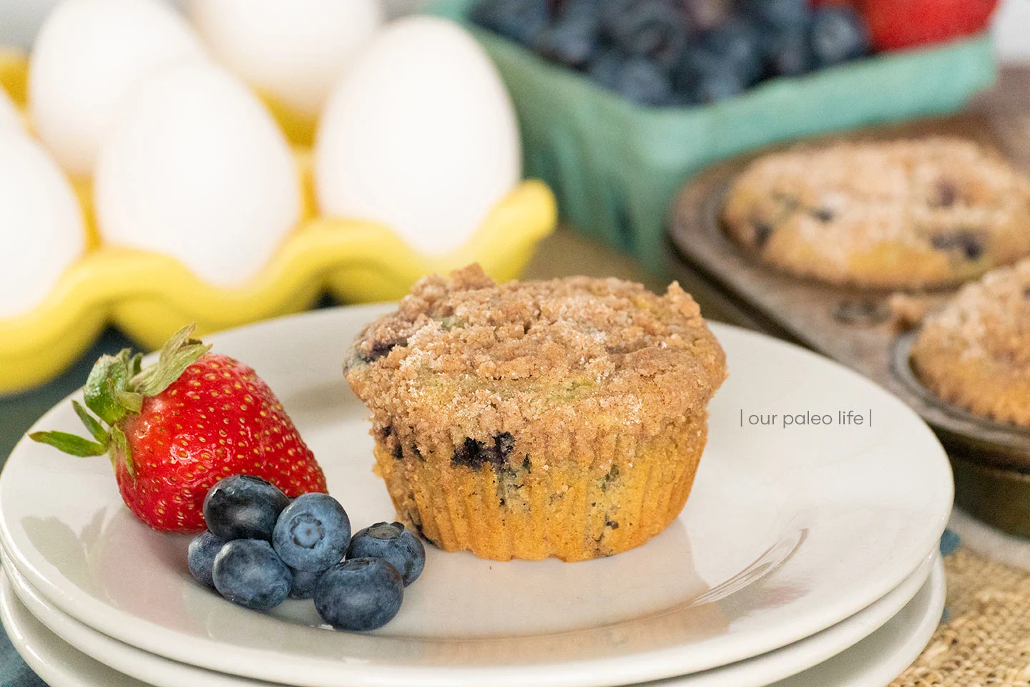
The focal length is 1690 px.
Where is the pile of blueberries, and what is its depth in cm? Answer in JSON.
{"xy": [303, 555], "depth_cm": 29.7}
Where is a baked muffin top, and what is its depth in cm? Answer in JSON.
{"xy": [536, 358], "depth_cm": 31.8}
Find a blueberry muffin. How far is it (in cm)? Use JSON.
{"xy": [536, 411], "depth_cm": 31.1}
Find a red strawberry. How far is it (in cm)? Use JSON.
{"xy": [185, 431], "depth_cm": 31.5}
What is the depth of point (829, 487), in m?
0.331
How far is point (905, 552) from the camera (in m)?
0.296
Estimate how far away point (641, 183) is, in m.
0.474
